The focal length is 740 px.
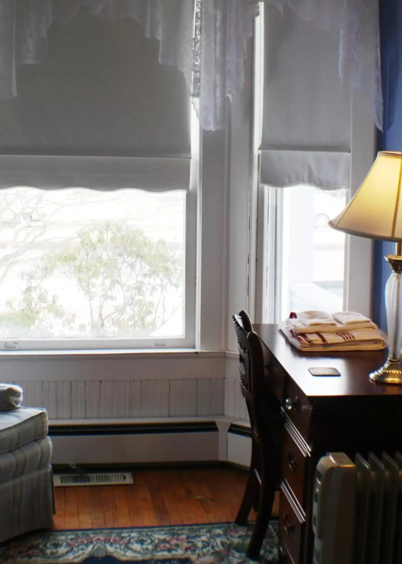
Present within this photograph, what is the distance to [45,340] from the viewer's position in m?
3.46

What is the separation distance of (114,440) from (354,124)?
1796mm

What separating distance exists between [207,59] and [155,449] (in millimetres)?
1815

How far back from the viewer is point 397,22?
9.28 feet

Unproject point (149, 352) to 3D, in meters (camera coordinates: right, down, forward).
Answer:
(-0.24, 0.33, 3.46)

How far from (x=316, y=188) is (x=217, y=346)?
88 centimetres

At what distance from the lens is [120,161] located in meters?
3.31

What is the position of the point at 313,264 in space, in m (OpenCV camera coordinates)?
(0.50, -0.08, 3.29)

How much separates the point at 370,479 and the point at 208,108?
1831mm

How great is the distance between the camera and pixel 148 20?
3.19m

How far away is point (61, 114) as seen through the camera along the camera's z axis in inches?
128

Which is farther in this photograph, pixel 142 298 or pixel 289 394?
pixel 142 298

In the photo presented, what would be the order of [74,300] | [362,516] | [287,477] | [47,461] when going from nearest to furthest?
[362,516]
[287,477]
[47,461]
[74,300]

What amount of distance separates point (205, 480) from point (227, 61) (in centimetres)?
189

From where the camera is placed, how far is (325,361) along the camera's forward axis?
8.02 feet

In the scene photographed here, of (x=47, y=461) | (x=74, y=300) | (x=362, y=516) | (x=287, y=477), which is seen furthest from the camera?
(x=74, y=300)

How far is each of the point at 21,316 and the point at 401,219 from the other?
6.52 feet

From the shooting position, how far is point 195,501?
3191mm

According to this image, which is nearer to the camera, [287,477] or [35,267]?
[287,477]

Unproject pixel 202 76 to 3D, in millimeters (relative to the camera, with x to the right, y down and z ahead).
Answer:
(7, -912, 3230)

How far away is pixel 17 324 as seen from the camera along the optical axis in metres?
3.46

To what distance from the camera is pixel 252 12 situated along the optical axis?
312 cm

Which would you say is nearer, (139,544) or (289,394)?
(289,394)
